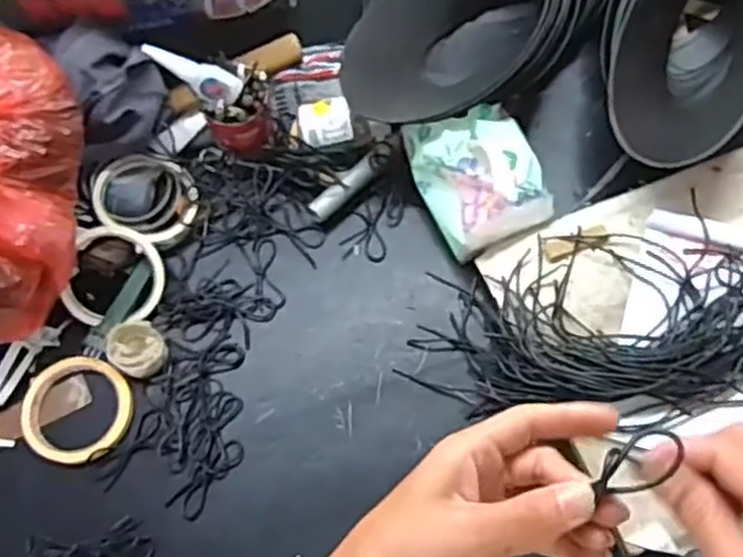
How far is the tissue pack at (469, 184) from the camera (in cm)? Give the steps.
Edges: (405, 126), (472, 259)
Actual span ≈ 13.6 cm
Span in the image = √((472 − 405)² + (259 − 126)²) = 149 px
Focal length ≈ 760 px
Depth = focal length × actual span / span in the image = 760 × 13.6 / 149 = 69.4 cm
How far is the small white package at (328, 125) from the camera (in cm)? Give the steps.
Edges: (298, 129), (351, 117)
Actual span ≈ 5.2 cm
Span in the image = √((351 − 298)² + (129 − 117)²) = 54 px
Depth = focal length × actual span / span in the image = 760 × 5.2 / 54 = 73.2 cm
